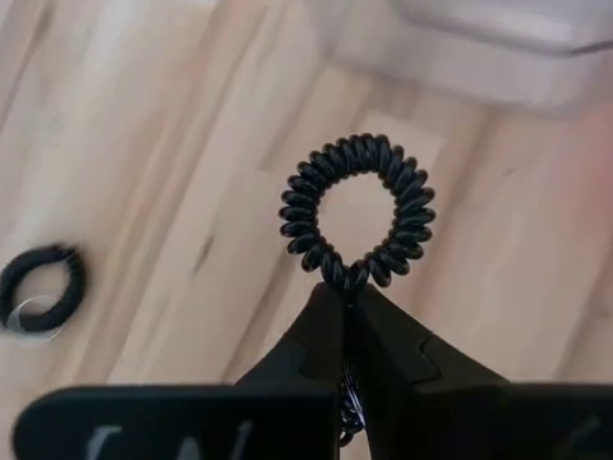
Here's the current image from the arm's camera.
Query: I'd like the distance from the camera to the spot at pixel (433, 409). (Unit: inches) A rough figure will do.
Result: Around 2 inches
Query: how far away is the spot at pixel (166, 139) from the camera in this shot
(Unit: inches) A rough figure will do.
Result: Around 9 inches
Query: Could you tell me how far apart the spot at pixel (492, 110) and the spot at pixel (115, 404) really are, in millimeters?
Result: Around 213 millimeters
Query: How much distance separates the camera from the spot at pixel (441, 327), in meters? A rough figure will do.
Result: Around 0.20 meters
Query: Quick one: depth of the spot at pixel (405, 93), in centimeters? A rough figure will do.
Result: Around 21 centimeters
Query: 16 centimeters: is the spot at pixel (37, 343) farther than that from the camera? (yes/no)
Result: Yes
